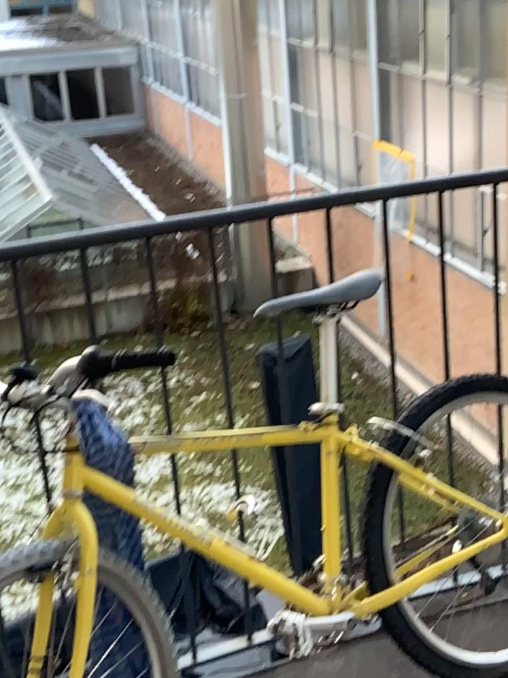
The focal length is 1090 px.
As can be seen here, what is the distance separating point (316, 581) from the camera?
2.16m

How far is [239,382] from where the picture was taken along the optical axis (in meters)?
2.12

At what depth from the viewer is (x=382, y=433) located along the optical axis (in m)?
2.30

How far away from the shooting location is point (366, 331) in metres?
2.30

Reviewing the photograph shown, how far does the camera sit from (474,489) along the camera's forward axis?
7.78 ft

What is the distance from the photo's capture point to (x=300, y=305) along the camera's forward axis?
2164 mm

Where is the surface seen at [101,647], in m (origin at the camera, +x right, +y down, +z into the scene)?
(-0.25, 0.52, 1.88)

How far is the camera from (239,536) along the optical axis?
2120 mm

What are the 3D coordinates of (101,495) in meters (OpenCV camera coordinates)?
(-0.26, 0.27, 1.93)

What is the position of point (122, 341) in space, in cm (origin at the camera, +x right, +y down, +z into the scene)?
(-25, 0, 208)

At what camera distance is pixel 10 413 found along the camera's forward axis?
6.20 feet

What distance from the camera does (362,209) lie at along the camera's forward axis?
2219 mm
